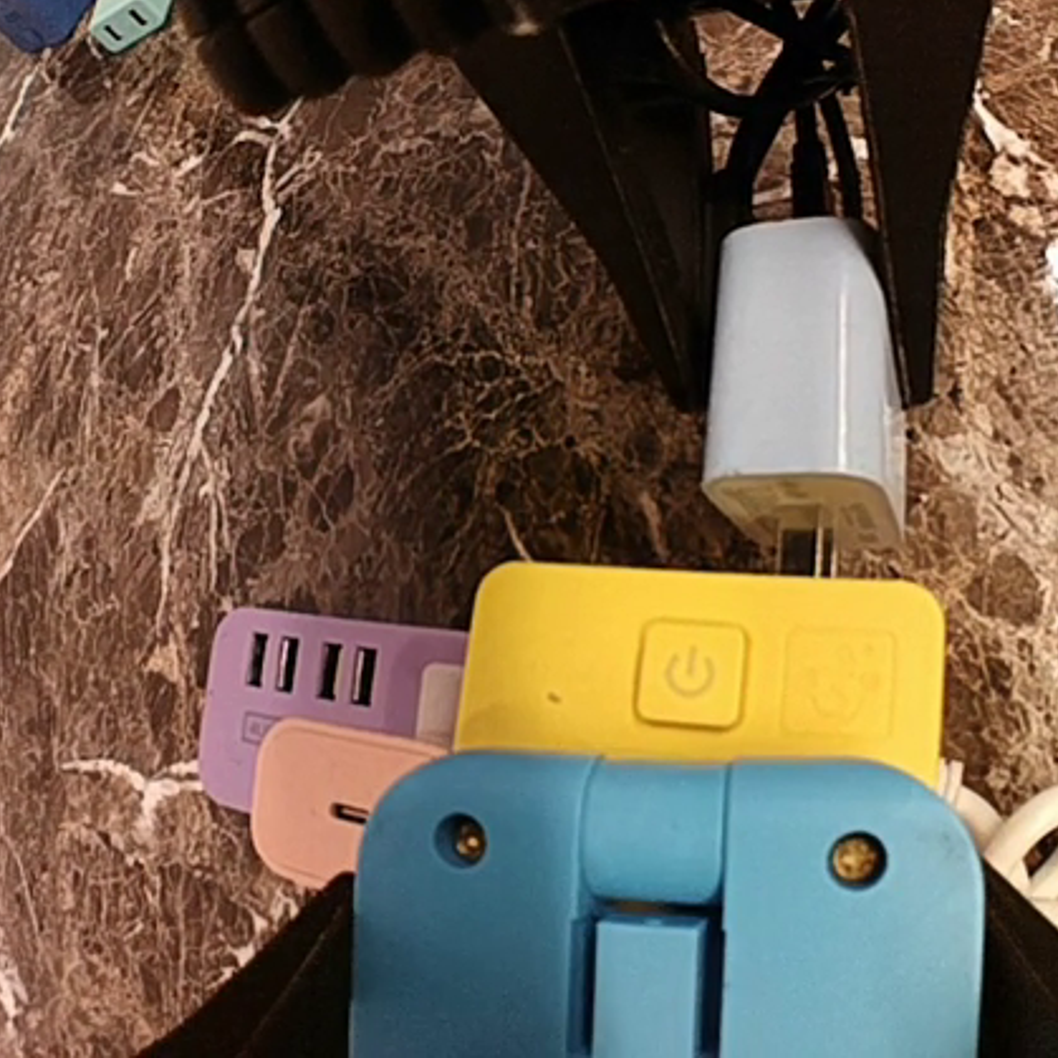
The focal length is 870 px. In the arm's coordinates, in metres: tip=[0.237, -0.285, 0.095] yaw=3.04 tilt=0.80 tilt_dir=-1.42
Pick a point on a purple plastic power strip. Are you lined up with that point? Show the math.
Purple plastic power strip: at (284, 665)
Spot straight below the gripper: (661, 915)
Gap right in the image: about -0.103 m
Gap up in the image: about 0.038 m
Image right, in the arm's axes = (cos(yaw), sin(yaw)) = (cos(3.04), sin(3.04)) = (-0.995, 0.101)
Image up, in the arm's axes = (-sin(yaw), cos(yaw)) = (-0.101, -0.995)
Move = gap right * image right + gap up * image up = -0.103 * (-0.995, 0.101) + 0.038 * (-0.101, -0.995) = (0.099, -0.048) m
New position = tip + move = (0.237, -0.285) + (0.099, -0.048) = (0.336, -0.333) m
Length of the move = sqrt(0.099^2 + (-0.048)^2) = 0.110 m
Lined up (within 0.02 m)? 0.110 >= 0.02, so no
